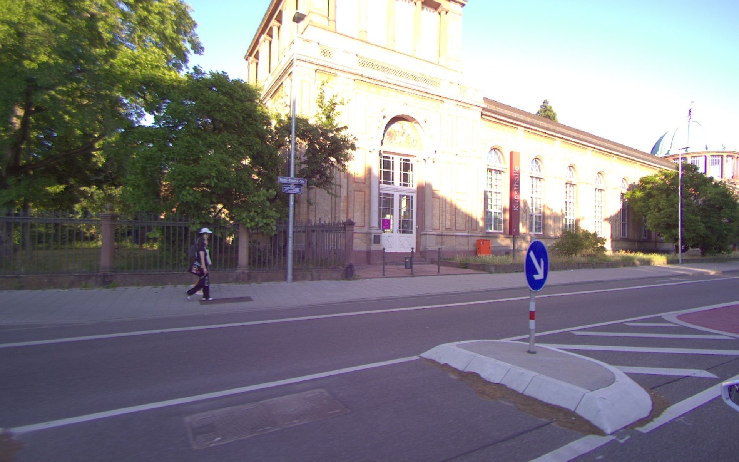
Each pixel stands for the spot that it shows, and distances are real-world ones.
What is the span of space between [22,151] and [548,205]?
3113 centimetres

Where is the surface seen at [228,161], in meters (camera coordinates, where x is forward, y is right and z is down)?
(11.32, -4.29, -2.08)

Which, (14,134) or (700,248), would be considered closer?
(14,134)

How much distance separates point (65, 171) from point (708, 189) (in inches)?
2265

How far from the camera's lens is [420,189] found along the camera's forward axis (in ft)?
71.2

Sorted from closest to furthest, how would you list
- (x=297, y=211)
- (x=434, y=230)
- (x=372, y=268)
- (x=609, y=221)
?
(x=372, y=268) < (x=297, y=211) < (x=434, y=230) < (x=609, y=221)

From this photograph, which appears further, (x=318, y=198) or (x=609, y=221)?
(x=609, y=221)

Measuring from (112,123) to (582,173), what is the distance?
1344 inches

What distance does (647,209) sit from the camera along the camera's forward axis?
32.7 metres

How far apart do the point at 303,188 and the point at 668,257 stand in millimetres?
28160

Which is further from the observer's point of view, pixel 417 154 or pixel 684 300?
pixel 417 154

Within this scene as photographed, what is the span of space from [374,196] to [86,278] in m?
12.5

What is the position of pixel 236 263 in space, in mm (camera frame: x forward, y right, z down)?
(12164, -4342, 903)

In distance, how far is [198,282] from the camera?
9.49 meters

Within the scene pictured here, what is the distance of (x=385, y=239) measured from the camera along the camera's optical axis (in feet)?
68.7

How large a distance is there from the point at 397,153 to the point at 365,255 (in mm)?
6027

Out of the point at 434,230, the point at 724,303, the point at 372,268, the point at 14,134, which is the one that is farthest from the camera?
the point at 434,230

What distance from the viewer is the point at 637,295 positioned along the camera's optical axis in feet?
35.5

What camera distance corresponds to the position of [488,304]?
918 cm

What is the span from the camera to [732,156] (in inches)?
2572

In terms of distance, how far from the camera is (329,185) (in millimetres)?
15581

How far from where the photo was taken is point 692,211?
32438 mm

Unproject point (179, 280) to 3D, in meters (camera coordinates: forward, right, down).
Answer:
(11.50, -5.85, 1.36)
